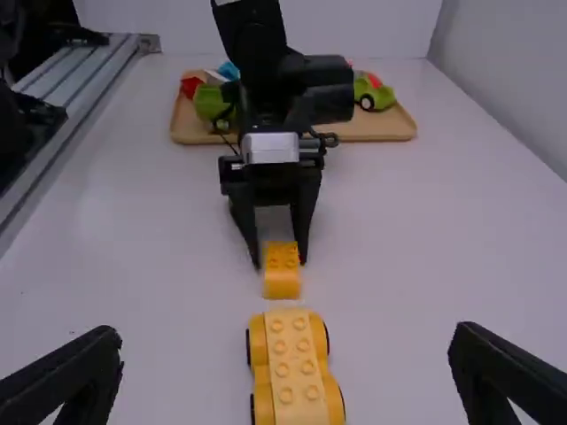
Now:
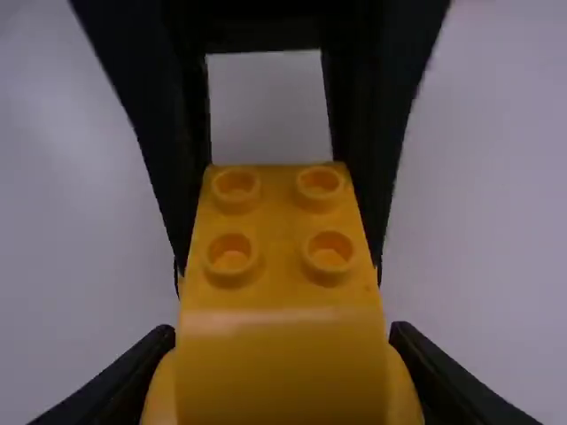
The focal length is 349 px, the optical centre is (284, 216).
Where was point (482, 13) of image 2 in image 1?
[404, 159]
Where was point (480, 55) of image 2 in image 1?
[399, 199]
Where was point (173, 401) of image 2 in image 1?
on the gripper
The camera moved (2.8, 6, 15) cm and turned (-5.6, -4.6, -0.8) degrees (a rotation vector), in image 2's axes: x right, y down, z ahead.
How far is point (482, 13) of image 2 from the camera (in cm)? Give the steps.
Same point in image 1: (404, 159)
Lens distortion: small
Corrected for the turn = (404, 159) rotated by (5.6, 4.6, 0.8) degrees = (440, 123)
Disparity in y = 123 − 13 = 110 px
Pixels from centre = 123 − 216 = -93 px
Depth = (focal length × move down − pixels from centre × move ahead) ÷ disparity = (349 × 6 − (-93) × 15) ÷ 110 = (2094 − (-1395)) ÷ 110 = 3489 ÷ 110 = 31.7 cm
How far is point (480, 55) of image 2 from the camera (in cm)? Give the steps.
Same point in image 1: (399, 199)
Lens distortion: small
Corrected for the turn = (399, 199) rotated by (5.6, 4.6, 0.8) degrees = (433, 165)
Disparity in y = 165 − 55 = 110 px
Pixels from centre = 165 − 216 = -51 px
Depth = (focal length × move down − pixels from centre × move ahead) ÷ disparity = (349 × 6 − (-51) × 15) ÷ 110 = (2094 − (-765)) ÷ 110 = 2859 ÷ 110 = 26.0 cm
